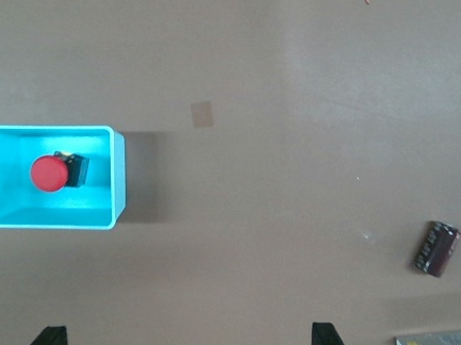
the red button width: 3.7 centimeters
the red button depth estimate: 42.1 centimeters
